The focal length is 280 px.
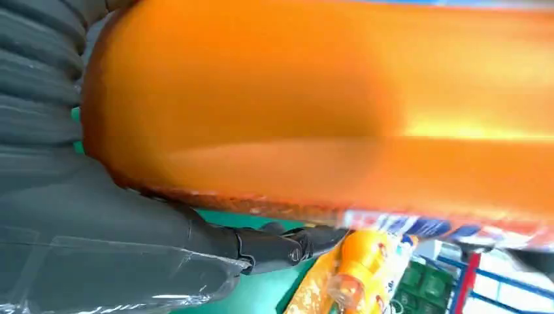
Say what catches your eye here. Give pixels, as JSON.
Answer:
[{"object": "bottle", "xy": [327, 98]}]

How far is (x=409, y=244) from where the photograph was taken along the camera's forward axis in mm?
595

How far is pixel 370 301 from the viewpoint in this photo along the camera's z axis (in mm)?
482
